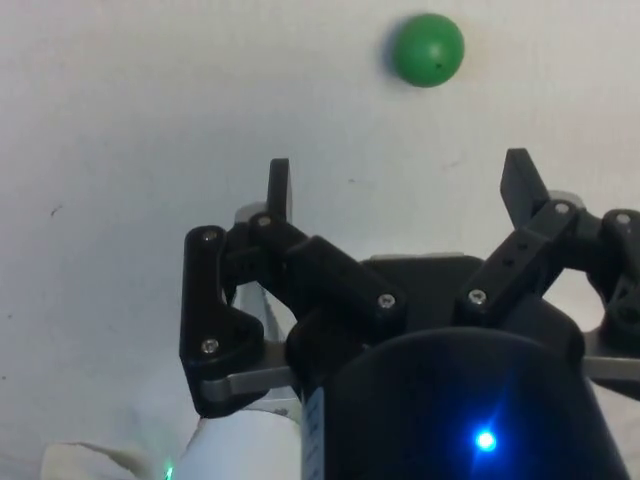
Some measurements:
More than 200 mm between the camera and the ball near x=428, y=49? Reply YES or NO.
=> YES
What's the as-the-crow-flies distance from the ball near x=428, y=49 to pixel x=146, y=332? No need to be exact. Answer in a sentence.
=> My estimate is 353 mm.
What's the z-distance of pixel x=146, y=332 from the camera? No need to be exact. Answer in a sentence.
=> That's 555 mm.
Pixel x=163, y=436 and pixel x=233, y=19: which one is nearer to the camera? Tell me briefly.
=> Pixel x=233, y=19, it seems.
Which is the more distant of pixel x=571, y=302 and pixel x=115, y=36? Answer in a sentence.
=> Pixel x=571, y=302 lies farther out.
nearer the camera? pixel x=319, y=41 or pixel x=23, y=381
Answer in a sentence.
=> It looks like pixel x=319, y=41 is nearer.
